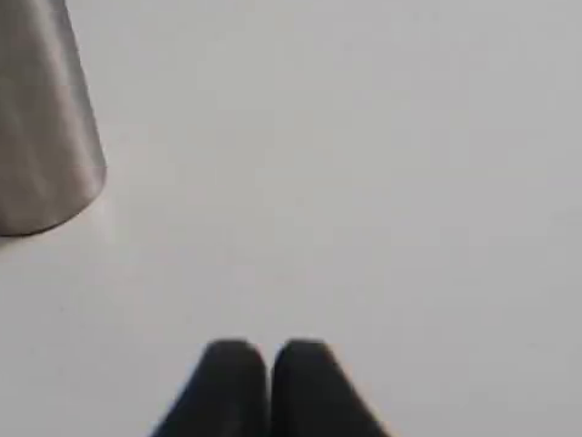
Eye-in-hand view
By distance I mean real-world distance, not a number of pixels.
the point at <78, 11> to the point at <152, 340> straight line: 11.1 in.
estimated depth of the point at <558, 139>: 17.1 in.
the point at <346, 223> to the point at <134, 213> dist: 3.5 in.
closer to camera (the point at <152, 340> vs the point at <78, 11>): The point at <152, 340>.
